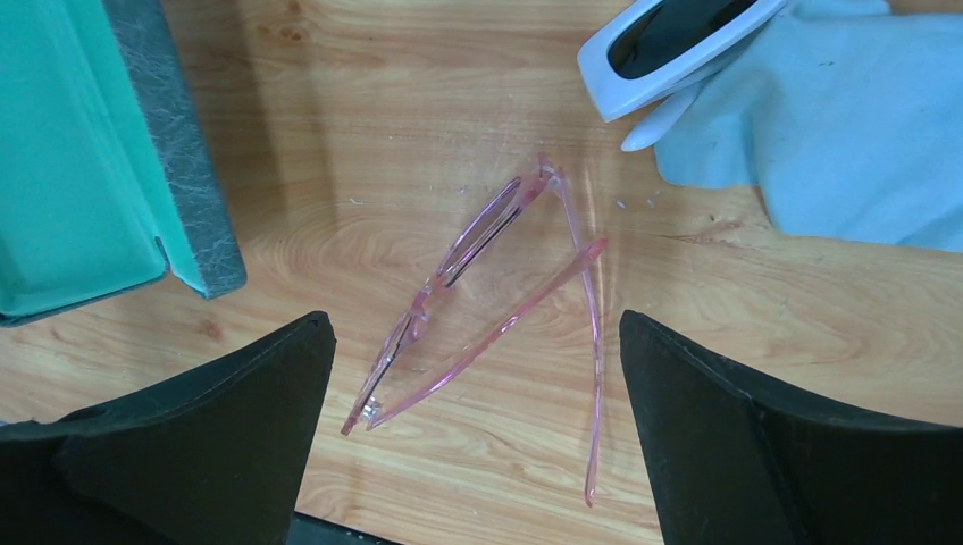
Where does the sunglasses located at column 427, row 300 sit laterally compared with the fingertips?
Left: 0.017 m
Please say if the light blue cloth located at column 839, row 126 is on the left or right of the tool.
Options: right | left
right
What's the approach-axis offset to the light blue cloth located at column 839, row 126 from the fingertips?
Options: 0.070 m | 0.048 m | 0.034 m
0.048 m
I'd like the distance from the camera to the sunglasses located at column 427, row 300.
Options: 0.163 m | 0.229 m
0.229 m
